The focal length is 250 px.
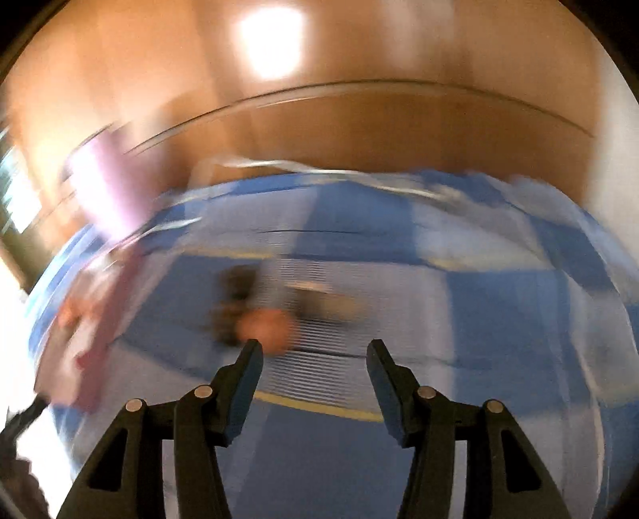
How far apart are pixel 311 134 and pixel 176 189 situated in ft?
1.20

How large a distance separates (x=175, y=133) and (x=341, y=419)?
58.8cm

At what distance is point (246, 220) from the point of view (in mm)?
350

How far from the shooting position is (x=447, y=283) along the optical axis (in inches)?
8.53

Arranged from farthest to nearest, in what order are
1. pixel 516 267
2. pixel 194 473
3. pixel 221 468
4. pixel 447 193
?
pixel 447 193 > pixel 516 267 > pixel 221 468 > pixel 194 473

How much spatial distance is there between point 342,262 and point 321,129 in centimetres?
26.6

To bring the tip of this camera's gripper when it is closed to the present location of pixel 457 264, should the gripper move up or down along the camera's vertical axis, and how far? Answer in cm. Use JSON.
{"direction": "up", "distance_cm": 5.1}

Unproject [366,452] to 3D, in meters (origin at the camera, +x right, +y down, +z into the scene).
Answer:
(0.035, 0.117, 0.134)

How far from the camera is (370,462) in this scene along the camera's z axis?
5.03 inches

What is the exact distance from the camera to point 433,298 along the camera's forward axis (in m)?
0.21

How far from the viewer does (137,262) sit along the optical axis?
0.33 m

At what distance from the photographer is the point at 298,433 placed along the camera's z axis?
15.1cm

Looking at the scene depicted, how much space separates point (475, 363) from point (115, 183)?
59.0cm

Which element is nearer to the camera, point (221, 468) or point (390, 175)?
point (221, 468)

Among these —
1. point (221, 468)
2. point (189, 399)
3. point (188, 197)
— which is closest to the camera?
point (189, 399)

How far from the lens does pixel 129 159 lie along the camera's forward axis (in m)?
0.34

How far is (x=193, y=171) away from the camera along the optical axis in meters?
0.47

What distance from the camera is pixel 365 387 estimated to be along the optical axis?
168 millimetres

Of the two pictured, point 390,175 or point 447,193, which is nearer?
point 447,193

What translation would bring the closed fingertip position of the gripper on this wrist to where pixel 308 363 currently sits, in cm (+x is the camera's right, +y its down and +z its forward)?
(-0.6, 3.2, 6.1)

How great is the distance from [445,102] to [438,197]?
0.604 feet

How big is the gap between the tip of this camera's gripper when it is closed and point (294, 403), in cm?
7.2

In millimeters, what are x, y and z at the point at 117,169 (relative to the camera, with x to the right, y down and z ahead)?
(-375, -209, 319)

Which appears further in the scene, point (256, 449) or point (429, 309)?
point (429, 309)

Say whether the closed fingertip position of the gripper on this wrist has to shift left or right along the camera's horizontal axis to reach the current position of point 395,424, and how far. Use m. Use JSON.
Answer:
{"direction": "right", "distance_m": 0.026}

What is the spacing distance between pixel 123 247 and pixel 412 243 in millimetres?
463

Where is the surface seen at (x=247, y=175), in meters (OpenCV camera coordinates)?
(-0.139, -0.214, 0.463)
